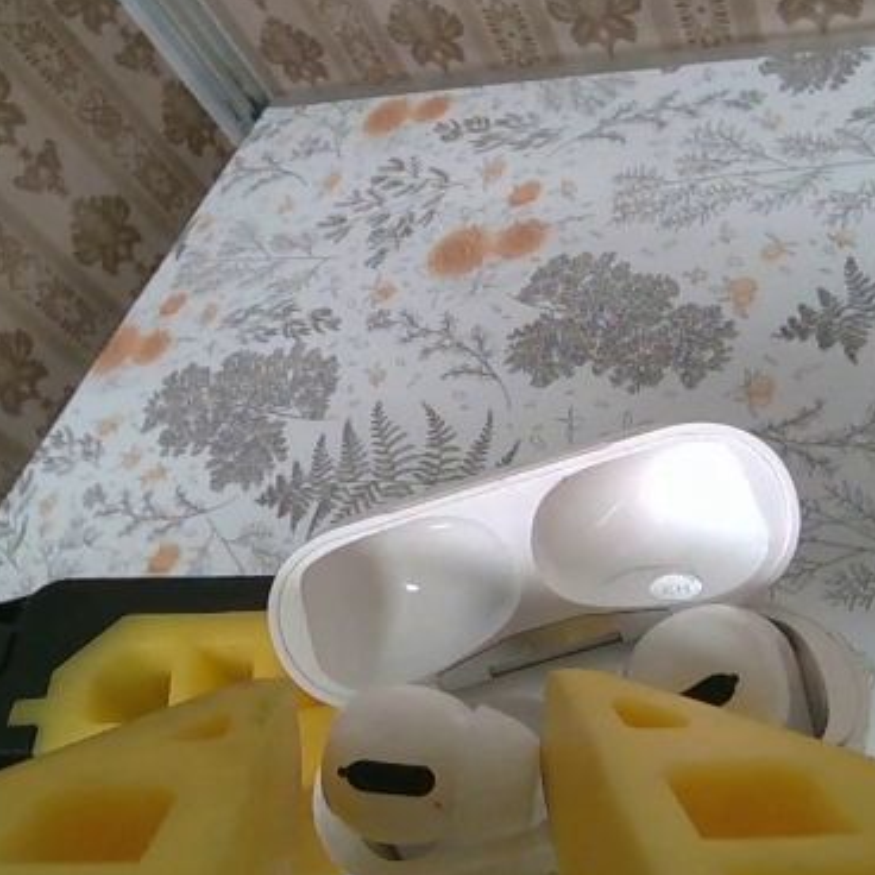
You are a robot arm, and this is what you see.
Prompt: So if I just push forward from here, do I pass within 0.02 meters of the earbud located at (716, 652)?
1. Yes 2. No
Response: 2

